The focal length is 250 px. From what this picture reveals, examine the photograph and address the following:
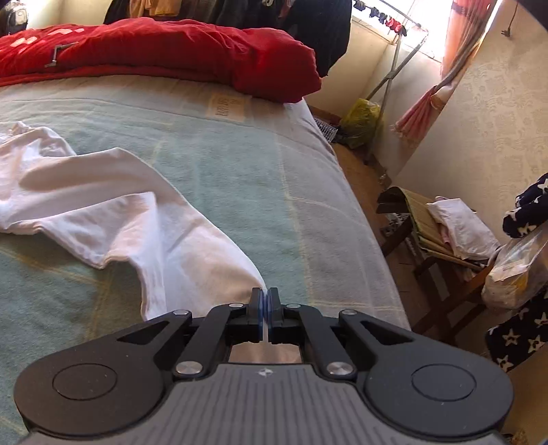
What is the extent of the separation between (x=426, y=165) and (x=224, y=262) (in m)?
1.521

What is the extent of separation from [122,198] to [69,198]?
61mm

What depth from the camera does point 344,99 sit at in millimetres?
2178

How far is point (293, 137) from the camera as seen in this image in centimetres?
49.7

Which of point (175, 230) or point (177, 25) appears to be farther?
point (177, 25)

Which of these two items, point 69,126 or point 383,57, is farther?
point 383,57

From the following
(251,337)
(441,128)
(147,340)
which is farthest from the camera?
(441,128)

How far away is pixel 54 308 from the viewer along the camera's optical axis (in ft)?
0.494

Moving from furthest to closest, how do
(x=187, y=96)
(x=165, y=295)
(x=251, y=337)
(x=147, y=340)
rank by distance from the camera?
(x=187, y=96)
(x=165, y=295)
(x=251, y=337)
(x=147, y=340)

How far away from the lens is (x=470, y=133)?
0.934 meters

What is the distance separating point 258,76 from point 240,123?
0.636ft

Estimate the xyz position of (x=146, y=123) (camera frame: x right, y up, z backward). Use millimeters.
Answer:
(-196, 185, -361)

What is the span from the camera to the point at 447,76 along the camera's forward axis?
3.286 feet

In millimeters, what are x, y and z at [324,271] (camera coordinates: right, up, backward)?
(67, -41, -280)

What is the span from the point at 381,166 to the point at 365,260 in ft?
5.690

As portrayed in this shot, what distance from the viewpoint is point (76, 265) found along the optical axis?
0.595 feet

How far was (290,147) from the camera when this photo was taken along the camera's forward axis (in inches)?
17.98

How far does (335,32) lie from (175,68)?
1.125m

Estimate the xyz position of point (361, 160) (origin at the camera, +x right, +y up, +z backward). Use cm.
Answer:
(78.8, 61.6, -192.4)

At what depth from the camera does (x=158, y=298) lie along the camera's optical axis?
15.8 cm

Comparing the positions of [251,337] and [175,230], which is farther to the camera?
[175,230]

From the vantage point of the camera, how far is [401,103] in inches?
61.46

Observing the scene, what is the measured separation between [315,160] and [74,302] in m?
0.443
